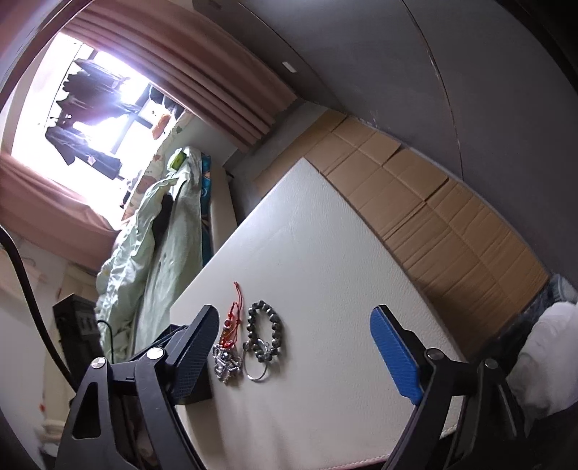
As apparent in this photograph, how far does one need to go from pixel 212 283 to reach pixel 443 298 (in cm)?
53.8

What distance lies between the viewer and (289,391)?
0.18 meters

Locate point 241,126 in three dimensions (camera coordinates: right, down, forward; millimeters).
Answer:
(-360, -863, 1382)

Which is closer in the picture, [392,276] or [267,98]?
[392,276]

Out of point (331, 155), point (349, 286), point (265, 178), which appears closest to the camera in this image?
point (349, 286)

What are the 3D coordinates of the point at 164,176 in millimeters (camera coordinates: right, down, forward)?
(-1037, -584, 1534)

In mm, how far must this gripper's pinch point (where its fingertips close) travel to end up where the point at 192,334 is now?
63

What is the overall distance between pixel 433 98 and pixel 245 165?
146.1 cm

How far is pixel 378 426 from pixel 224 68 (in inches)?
67.03

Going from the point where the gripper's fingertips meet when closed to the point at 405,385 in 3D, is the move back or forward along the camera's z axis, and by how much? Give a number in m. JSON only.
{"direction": "back", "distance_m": 0.065}

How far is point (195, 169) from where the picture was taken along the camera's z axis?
113.1 cm

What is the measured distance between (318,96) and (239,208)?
0.86 meters

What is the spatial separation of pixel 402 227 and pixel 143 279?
925mm

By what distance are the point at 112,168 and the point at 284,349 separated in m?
2.39

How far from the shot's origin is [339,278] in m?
0.20

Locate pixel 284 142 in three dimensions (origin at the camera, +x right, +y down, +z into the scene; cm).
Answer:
(-4.8, -68.7, 133.0)

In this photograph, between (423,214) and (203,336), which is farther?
(423,214)

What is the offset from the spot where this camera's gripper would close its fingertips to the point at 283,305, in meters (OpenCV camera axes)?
(-0.011, 0.024, 0.104)

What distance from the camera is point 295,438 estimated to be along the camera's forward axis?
153 millimetres

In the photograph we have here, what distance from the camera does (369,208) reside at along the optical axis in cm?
72.4

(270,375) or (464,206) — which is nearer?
(270,375)

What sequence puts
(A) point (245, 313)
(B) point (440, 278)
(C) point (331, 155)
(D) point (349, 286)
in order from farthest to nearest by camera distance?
1. (C) point (331, 155)
2. (B) point (440, 278)
3. (A) point (245, 313)
4. (D) point (349, 286)

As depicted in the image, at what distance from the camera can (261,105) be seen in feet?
4.39

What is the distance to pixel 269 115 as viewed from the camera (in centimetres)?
139.8

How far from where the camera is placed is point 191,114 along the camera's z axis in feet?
4.24

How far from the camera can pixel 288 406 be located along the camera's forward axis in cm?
17.6

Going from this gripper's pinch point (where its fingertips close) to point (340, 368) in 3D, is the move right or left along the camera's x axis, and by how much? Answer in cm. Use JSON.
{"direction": "right", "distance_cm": 3.9}
